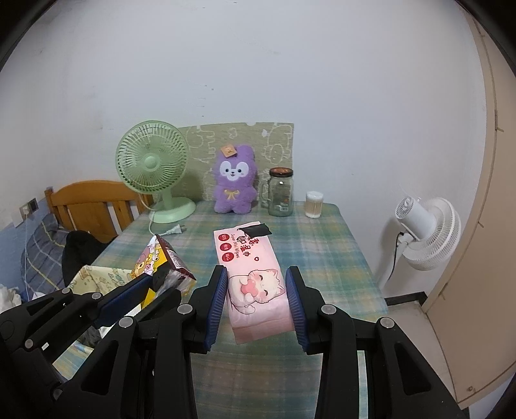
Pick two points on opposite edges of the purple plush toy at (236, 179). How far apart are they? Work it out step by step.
True size ≈ 12.5 cm
Opposite edges: (215, 179), (254, 179)
Size in the image = 254 − 215 = 39 px
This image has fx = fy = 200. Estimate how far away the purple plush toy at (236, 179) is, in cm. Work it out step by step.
Depth = focal length × true size / size in the image = 200 × 12.5 / 39 = 64.1 cm
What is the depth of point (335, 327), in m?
0.07
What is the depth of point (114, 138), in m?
0.61
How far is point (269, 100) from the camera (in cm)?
55.2
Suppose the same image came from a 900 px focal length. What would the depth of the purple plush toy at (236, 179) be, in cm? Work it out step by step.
Depth = focal length × true size / size in the image = 900 × 12.5 / 39 = 288.5 cm
